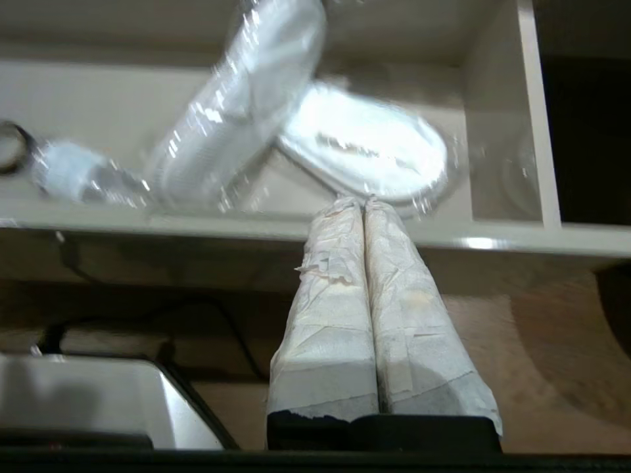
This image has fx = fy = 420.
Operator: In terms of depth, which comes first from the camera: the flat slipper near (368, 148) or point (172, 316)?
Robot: The flat slipper near (368, 148).
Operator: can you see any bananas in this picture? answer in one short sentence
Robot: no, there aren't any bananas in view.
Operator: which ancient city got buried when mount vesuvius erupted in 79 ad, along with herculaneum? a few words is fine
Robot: pompeii
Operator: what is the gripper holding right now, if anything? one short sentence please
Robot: it isn't holding anything, its two fingers are just together.
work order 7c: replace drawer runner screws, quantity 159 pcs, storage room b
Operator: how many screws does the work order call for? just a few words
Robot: 159 pcs
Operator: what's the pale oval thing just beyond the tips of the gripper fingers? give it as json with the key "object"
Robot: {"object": "flat white item in clear plastic, looks like a slipper"}
